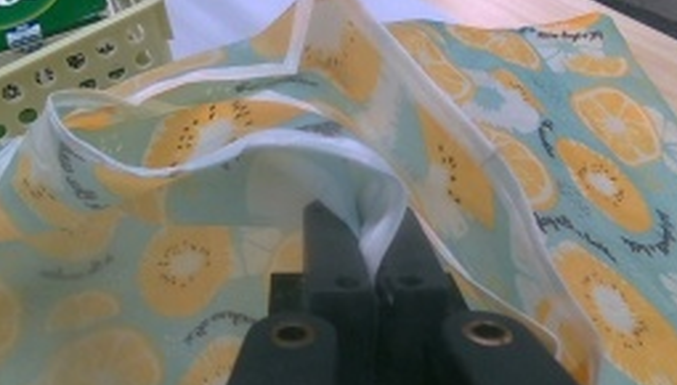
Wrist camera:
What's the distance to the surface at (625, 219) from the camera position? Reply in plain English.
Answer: Along the camera's viewing axis, the surface at (625, 219) is 251 millimetres out.
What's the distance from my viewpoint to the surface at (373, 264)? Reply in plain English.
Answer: The scene depth at the surface at (373, 264) is 90 millimetres.
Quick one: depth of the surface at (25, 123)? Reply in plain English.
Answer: From the look of it, the surface at (25, 123) is 252 millimetres from the camera.
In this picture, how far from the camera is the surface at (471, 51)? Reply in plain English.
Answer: The surface at (471, 51) has a depth from the camera of 308 millimetres.
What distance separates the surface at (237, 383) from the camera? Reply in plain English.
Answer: The surface at (237, 383) sits 61 millimetres from the camera.
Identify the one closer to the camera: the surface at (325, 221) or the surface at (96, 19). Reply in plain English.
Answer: Of the surface at (325, 221) and the surface at (96, 19), nearest the camera position is the surface at (325, 221).
